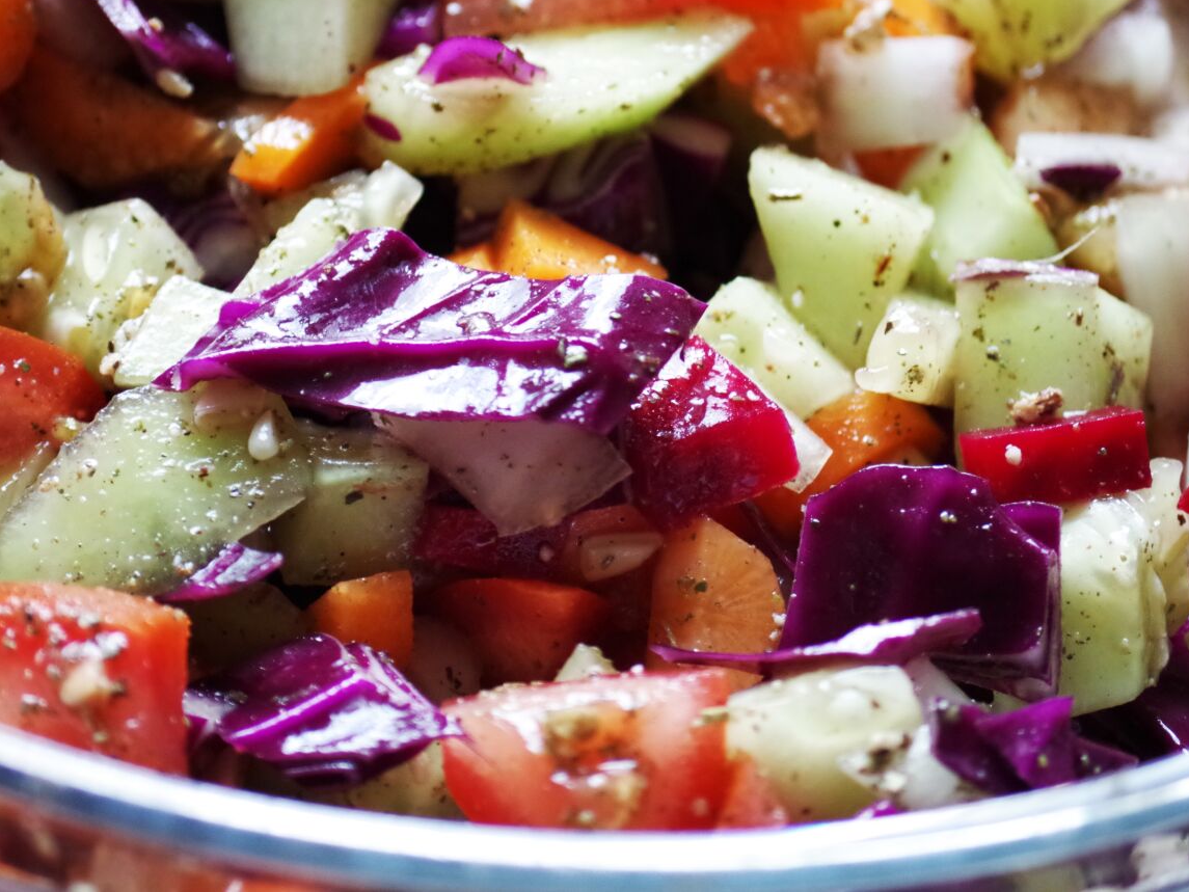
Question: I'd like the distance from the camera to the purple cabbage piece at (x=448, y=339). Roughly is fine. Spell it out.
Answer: sixteen centimetres

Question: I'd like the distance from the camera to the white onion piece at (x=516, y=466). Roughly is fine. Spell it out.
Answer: sixteen centimetres

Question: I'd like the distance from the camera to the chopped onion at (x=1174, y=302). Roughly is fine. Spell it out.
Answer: nineteen centimetres

